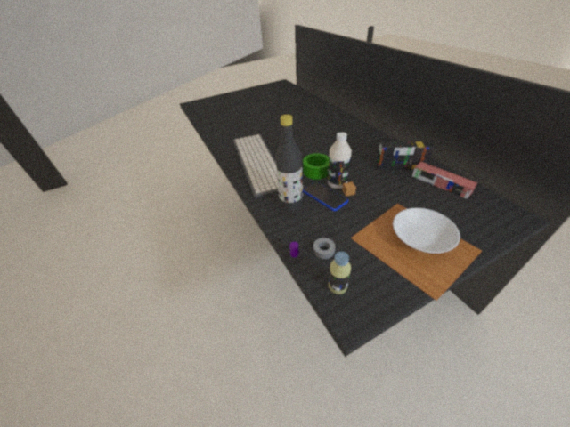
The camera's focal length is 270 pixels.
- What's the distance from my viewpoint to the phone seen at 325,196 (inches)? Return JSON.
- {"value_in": 36.1}
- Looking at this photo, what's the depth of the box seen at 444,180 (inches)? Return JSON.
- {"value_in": 35.4}
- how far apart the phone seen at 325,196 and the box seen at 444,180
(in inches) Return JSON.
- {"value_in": 15.7}
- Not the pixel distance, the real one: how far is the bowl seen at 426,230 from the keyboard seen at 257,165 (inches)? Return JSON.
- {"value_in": 25.0}
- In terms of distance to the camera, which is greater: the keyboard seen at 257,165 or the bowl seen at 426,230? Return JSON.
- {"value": "keyboard"}
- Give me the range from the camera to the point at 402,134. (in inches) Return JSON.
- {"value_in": 49.6}
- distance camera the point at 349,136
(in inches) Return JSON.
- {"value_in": 48.2}
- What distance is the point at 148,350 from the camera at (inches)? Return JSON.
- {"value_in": 47.9}
